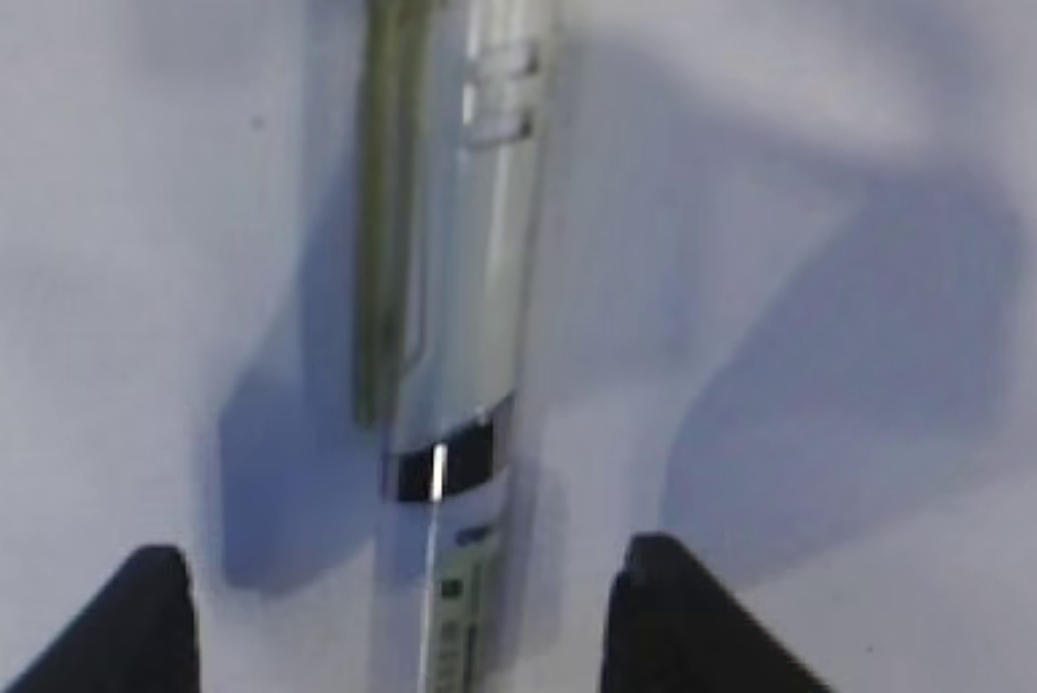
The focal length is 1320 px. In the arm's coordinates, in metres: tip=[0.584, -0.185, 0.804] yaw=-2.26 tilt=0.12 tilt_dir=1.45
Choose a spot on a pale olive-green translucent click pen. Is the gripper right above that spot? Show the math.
Pale olive-green translucent click pen: at (453, 384)
Going straight down, the gripper lands at: (391, 579)
Error right in the image ≈ 0.006 m
Error up in the image ≈ 0.019 m
Image right, in the arm's axes = (cos(yaw), sin(yaw)) = (cos(-2.26), sin(-2.26)) = (-0.636, -0.772)
Image up, in the arm's axes = (-sin(yaw), cos(yaw)) = (0.772, -0.636)
Move = error right × image right + error up × image up = 0.006 × (-0.636, -0.772) + 0.019 × (0.772, -0.636) = (0.011, -0.017) m
New position = tip + move = (0.584, -0.185) + (0.011, -0.017) = (0.595, -0.202) m
Length of the move = √(0.011² + (-0.017)²) = 0.02025 m
Lined up (within 0.02 m)? 0.02025 ≥ 0.02, so no
